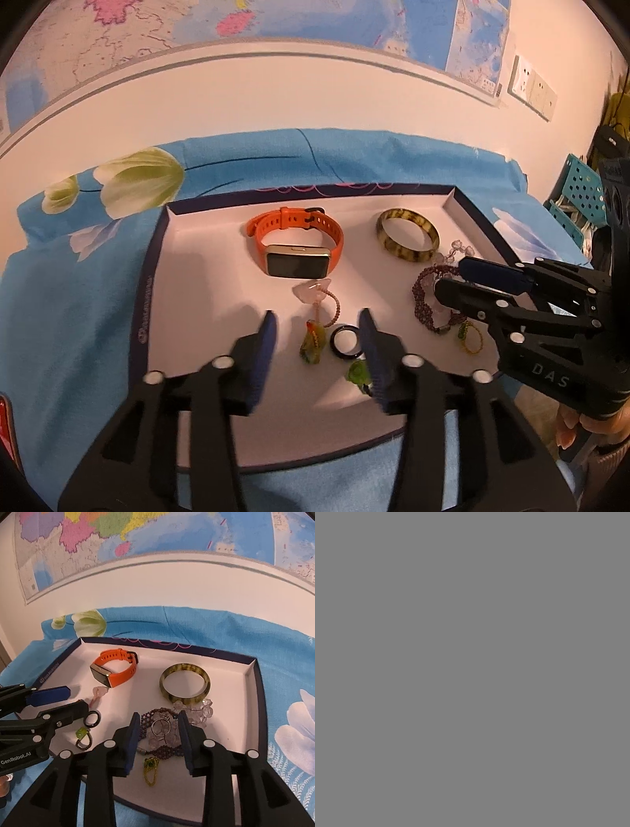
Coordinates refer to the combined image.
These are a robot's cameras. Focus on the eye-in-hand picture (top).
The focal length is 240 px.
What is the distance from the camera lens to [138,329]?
10.2 centimetres

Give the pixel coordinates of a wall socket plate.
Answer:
[531,86]

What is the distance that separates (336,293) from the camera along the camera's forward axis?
0.537 ft

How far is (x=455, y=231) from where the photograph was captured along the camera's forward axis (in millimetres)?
230

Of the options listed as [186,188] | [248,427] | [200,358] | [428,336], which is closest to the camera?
[248,427]

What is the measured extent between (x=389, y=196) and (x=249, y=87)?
0.625 feet

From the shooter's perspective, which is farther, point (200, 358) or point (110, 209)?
point (110, 209)

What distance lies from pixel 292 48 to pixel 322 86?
0.195ft

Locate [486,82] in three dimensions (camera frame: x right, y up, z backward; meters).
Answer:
(0.281, 0.285, -0.248)

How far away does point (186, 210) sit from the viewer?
0.179 m

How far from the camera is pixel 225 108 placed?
217 mm

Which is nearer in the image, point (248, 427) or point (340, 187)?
point (248, 427)

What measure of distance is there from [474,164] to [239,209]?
0.394 m

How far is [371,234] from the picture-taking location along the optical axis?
20.7 cm

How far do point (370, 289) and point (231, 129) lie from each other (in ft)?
0.739

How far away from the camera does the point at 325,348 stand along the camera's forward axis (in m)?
0.137

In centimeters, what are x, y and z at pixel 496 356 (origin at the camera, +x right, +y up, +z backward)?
(13.8, -7.8, -13.5)

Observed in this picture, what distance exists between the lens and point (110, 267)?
0.493ft
